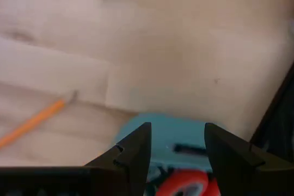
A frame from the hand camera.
my fingertips and the orange pencil at pixel <28, 126>, less than 10 centimetres apart? True or false?
Answer:
false
